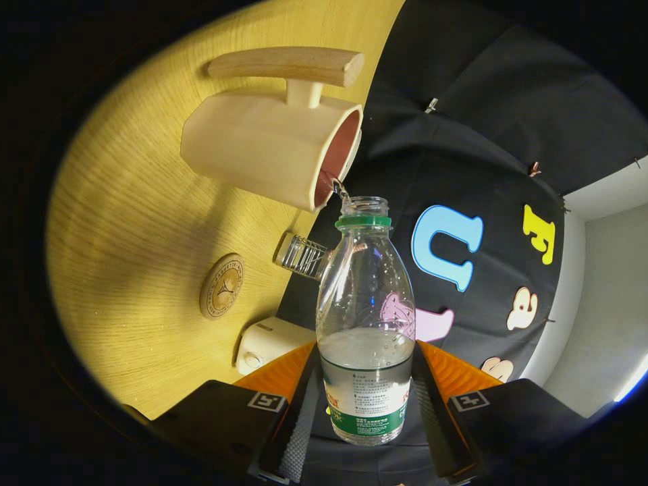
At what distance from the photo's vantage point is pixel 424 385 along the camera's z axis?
0.079 metres

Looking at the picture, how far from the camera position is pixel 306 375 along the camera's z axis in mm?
95

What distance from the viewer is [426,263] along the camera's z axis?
2.369 ft

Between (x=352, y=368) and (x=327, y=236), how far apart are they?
654 millimetres

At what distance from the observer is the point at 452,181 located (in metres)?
0.797

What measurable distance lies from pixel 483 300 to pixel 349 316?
2.937ft

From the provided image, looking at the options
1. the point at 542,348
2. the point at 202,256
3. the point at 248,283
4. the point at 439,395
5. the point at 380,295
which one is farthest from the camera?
the point at 542,348

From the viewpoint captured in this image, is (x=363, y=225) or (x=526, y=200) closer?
(x=363, y=225)

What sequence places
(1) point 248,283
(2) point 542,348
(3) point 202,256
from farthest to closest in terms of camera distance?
1. (2) point 542,348
2. (1) point 248,283
3. (3) point 202,256

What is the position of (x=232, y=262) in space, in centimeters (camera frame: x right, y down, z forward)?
(-12.5, 2.8, 28.1)

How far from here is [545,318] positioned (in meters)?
0.698

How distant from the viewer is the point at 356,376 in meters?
0.098

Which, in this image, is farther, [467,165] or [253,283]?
[467,165]

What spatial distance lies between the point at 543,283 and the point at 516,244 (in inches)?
14.35

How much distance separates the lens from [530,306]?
27.73 inches

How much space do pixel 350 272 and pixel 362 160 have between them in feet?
2.674

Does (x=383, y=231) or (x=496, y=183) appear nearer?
(x=383, y=231)

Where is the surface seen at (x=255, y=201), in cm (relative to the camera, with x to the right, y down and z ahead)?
(-10.2, -6.9, 30.9)

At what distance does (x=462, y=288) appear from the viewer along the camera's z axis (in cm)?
70.8

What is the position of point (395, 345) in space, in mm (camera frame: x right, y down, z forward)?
(35, 62, 100)

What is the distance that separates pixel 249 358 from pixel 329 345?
298 millimetres

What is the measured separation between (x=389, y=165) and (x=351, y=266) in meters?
0.827

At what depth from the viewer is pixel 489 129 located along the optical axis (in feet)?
2.433
